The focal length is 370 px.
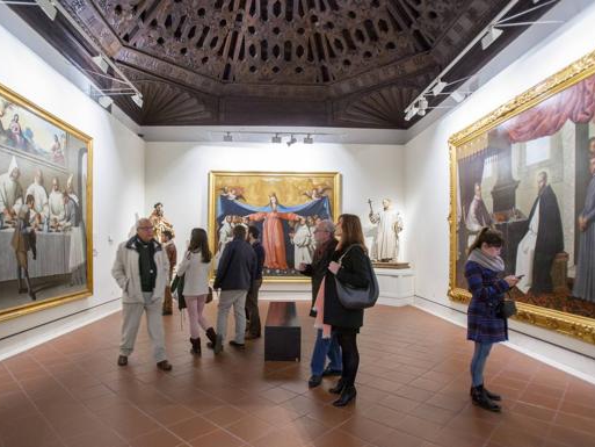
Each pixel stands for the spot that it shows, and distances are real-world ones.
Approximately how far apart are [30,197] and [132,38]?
4.67m

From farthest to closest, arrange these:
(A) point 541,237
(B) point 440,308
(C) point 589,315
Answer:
(B) point 440,308, (A) point 541,237, (C) point 589,315

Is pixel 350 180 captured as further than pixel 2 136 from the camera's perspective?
Yes

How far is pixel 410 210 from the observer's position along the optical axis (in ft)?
33.2

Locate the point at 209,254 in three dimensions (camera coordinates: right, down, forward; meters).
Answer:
(-1.17, 0.41, 4.87)

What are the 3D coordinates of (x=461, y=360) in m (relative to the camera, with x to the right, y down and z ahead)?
(2.11, 1.78, 4.96)

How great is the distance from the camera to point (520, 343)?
217 inches

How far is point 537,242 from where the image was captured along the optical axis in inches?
201

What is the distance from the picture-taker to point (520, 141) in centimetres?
553

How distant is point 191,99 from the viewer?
967 cm

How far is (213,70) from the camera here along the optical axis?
31.1 feet

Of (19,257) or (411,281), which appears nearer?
(19,257)

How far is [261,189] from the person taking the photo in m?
10.1

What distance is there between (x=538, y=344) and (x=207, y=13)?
353 inches

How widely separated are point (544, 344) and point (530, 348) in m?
0.29

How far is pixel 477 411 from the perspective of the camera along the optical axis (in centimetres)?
342

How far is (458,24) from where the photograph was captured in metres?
6.99

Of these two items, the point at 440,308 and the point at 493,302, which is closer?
the point at 493,302

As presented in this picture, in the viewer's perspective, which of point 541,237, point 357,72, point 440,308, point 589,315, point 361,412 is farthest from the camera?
point 357,72

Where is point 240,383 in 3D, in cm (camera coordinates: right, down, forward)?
(-61, 170, 392)

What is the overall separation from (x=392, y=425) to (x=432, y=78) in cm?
760

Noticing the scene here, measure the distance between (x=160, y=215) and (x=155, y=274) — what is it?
438cm

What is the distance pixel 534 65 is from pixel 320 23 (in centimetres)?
517
